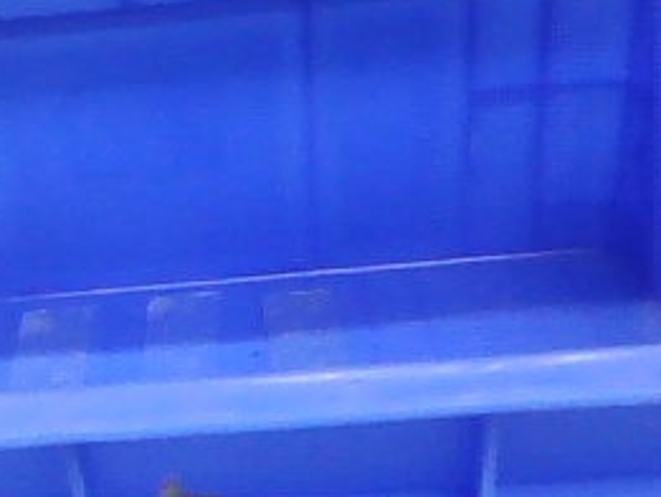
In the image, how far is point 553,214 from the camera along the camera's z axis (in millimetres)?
533

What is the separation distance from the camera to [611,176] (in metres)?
0.524

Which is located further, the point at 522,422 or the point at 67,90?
the point at 67,90

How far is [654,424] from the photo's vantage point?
209mm

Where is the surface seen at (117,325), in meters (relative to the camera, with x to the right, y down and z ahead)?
(-0.087, 0.032, 0.504)

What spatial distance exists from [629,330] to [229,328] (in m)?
0.152

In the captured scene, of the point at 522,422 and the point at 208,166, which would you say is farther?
the point at 208,166

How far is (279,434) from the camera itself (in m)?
0.202

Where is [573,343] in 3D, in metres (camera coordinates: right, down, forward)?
(0.090, 0.036, 0.487)

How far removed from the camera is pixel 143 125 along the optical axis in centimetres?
49.4

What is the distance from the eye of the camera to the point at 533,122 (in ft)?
1.684

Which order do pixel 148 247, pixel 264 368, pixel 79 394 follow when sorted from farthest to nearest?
pixel 148 247, pixel 264 368, pixel 79 394

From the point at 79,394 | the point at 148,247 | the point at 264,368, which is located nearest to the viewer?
the point at 79,394

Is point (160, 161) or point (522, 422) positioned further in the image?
point (160, 161)

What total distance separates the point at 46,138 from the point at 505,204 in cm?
19.1

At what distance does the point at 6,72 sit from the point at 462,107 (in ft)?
0.595

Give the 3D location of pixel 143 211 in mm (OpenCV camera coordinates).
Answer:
(-78, -15, 511)

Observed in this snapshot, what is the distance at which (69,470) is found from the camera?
19.9 cm

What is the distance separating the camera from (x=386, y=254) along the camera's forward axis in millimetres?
533

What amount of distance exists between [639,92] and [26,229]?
0.818 feet

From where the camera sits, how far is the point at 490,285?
52.3cm

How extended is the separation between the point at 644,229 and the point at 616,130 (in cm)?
4.1

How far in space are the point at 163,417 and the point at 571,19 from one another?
0.343 metres
